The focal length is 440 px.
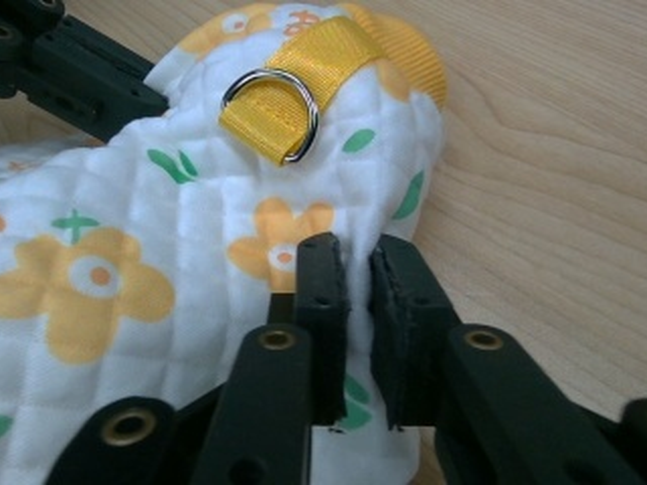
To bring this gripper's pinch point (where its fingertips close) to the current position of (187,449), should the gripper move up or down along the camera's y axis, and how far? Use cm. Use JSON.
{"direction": "down", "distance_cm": 1.9}

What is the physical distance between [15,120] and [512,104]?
0.219 meters

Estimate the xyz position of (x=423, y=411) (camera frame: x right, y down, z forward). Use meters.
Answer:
(0.017, 0.029, 0.076)

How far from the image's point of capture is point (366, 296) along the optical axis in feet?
0.301

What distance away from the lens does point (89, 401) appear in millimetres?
71

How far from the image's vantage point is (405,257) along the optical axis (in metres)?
0.087

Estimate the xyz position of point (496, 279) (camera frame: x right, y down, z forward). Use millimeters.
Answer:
(49, 11, 125)

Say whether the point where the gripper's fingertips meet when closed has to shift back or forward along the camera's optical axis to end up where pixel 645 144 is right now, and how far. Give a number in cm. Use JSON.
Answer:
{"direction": "forward", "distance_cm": 2.4}

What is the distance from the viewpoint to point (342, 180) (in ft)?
0.309

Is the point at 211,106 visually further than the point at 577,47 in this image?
No

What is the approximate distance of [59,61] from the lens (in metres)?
0.121

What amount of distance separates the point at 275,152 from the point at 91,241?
0.039m

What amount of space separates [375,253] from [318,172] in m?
0.021

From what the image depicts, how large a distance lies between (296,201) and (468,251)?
6.0cm

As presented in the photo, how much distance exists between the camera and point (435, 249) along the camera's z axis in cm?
13.3

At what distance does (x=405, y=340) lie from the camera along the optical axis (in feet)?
0.240

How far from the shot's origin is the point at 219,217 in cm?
9.6

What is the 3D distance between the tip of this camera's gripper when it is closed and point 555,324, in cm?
5.6

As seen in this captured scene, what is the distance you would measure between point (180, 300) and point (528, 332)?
0.290ft

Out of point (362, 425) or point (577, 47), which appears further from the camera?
point (577, 47)

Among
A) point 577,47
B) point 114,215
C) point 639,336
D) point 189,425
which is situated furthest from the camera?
point 577,47

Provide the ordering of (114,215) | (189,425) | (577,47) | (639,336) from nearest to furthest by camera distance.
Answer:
1. (189,425)
2. (114,215)
3. (639,336)
4. (577,47)

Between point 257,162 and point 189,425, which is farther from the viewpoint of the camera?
point 257,162

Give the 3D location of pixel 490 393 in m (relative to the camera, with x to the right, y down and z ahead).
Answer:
(0.022, 0.020, 0.058)

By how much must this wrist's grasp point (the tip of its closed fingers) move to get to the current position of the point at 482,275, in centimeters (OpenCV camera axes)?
(3.9, 0.1, 1.4)

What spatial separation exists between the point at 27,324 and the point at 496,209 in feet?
0.403

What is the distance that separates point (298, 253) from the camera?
0.087 m
